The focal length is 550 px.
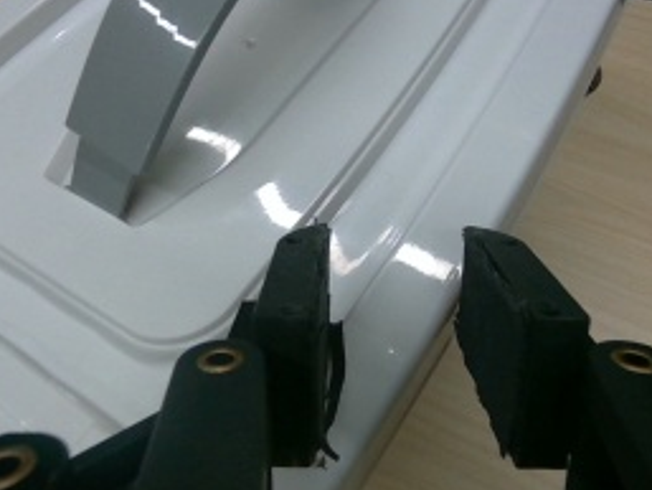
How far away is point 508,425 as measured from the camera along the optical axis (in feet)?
0.257

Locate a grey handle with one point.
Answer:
(161, 52)

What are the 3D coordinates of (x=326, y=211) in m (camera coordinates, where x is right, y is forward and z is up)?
(0.000, 0.154, 0.009)

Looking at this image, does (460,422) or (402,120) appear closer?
(402,120)

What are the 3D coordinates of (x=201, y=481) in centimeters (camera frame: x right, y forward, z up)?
(-1.1, 5.1, -2.1)

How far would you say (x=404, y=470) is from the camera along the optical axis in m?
0.216

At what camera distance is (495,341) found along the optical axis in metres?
0.082

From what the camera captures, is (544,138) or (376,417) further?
(544,138)

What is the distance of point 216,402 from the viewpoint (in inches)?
2.40

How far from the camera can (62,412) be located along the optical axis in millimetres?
122

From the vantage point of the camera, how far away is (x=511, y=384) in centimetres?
7.7

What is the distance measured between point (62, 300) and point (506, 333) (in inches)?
4.62

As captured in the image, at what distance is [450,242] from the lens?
123 millimetres

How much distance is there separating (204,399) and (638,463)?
0.045 meters

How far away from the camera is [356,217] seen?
0.148 m

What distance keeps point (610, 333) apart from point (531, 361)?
0.187m

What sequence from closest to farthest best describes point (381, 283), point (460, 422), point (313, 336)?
point (313, 336), point (381, 283), point (460, 422)
